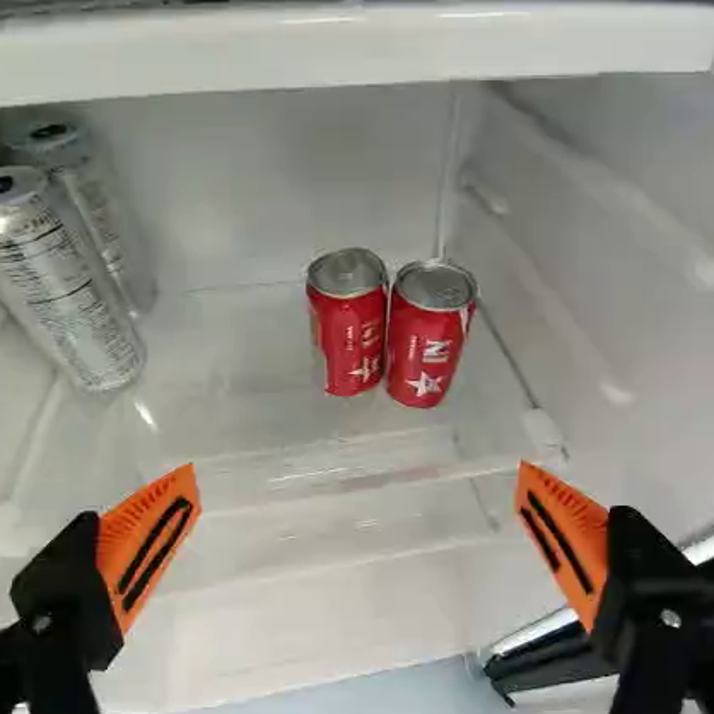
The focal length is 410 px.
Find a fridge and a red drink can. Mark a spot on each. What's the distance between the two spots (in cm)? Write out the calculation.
Fridge: pixel (637, 146), depth ≈ 20.3 cm
Red drink can: pixel (433, 301), depth ≈ 26.1 cm
Offset across the image ≈ 11.5 cm
Depth offset = 26.1 - 20.3 = 5.8 cm
Straight-line distance = √(offset across the image² + depth offset²) = √(11.5² + 5.8²) = 12.9 cm
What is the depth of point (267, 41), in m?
0.102
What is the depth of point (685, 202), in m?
0.183
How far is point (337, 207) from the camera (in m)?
0.411
